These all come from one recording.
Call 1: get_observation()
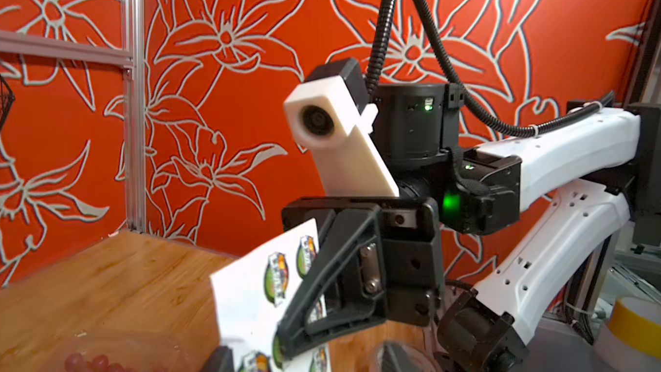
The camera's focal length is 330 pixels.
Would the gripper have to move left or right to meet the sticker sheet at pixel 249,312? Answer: Left
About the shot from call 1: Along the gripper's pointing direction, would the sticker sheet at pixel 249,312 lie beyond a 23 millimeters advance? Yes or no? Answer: Yes
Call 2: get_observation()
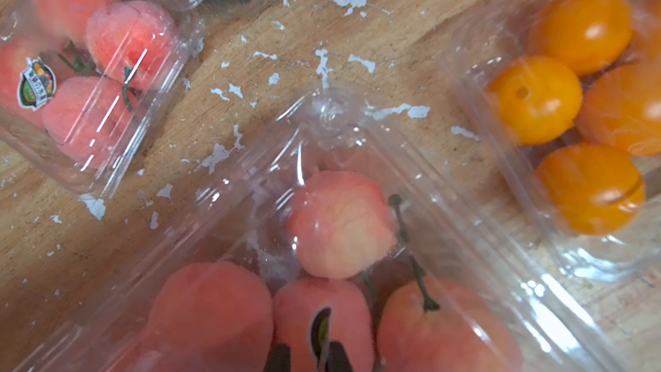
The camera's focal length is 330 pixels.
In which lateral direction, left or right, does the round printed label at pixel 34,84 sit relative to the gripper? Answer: Left
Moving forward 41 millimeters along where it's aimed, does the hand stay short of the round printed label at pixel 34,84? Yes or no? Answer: Yes
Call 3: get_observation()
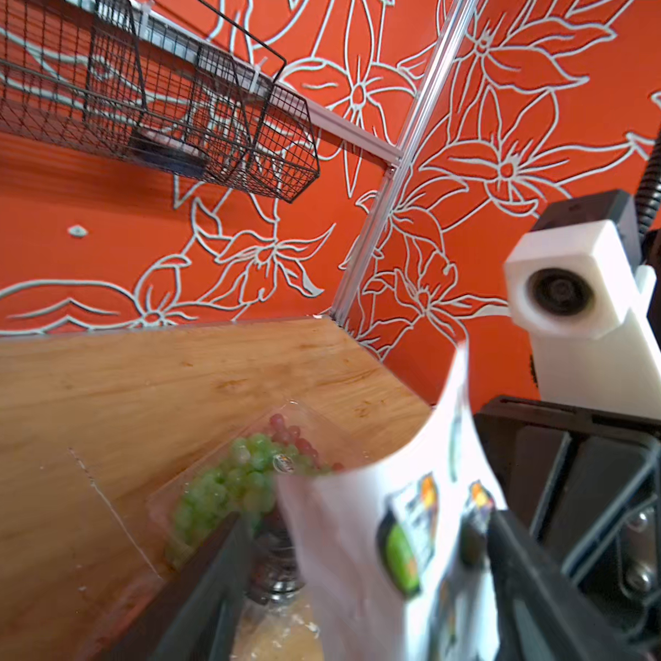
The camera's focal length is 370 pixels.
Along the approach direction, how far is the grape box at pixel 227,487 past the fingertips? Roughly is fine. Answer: 178 millimeters
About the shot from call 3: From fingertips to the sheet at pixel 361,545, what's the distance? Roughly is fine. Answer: 25 millimeters
